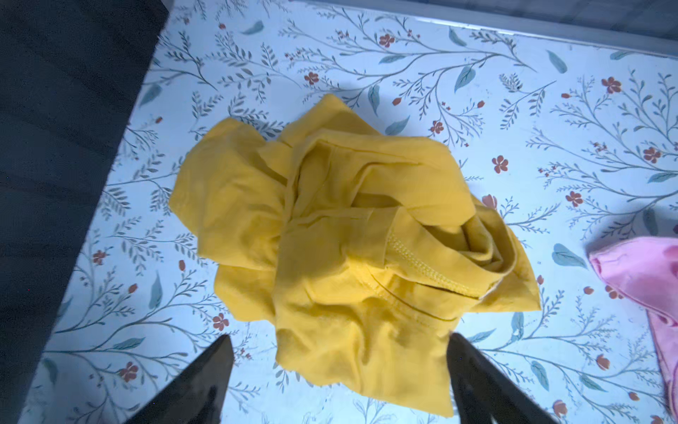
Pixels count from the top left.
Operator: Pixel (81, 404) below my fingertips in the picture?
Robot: Yes
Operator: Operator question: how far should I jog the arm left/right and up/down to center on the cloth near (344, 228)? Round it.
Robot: Right 1 centimetre, then up 1 centimetre
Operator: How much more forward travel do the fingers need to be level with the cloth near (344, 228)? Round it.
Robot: 7 centimetres
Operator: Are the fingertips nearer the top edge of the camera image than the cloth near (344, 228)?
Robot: No
